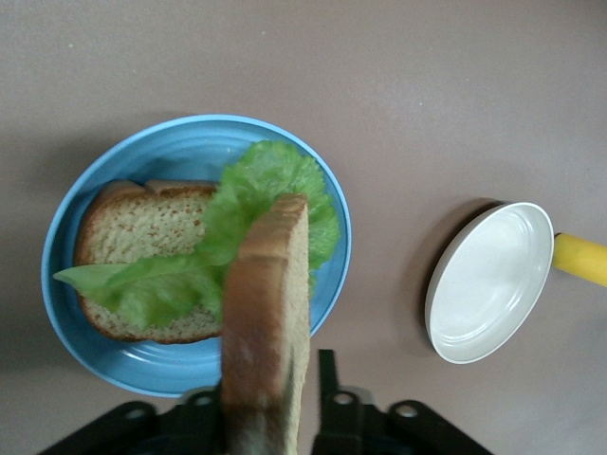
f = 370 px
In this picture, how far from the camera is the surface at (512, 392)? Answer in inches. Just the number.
23.0
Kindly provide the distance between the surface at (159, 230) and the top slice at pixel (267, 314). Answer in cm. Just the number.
14.8
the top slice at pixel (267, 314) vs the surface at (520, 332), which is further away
surface at (520, 332)
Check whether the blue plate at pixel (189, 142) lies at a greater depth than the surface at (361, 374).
no
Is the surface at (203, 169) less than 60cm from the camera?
yes
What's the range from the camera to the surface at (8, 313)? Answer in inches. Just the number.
8.5
